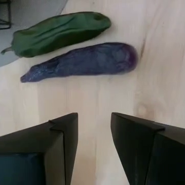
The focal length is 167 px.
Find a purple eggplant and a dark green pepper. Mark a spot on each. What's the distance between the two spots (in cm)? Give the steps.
Purple eggplant: pixel (83, 61), depth ≈ 17.8 cm
Dark green pepper: pixel (59, 31), depth ≈ 18.4 cm
Offset in the image plane ≈ 4.3 cm
Depth offset = 18.4 − 17.8 = 0.6 cm
Total distance = √(offset in the image plane² + depth offset²) = √(4.3² + 0.6²) = 4.3 cm
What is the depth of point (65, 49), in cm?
21.4
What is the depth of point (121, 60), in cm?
16.6
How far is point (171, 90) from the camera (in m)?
0.196
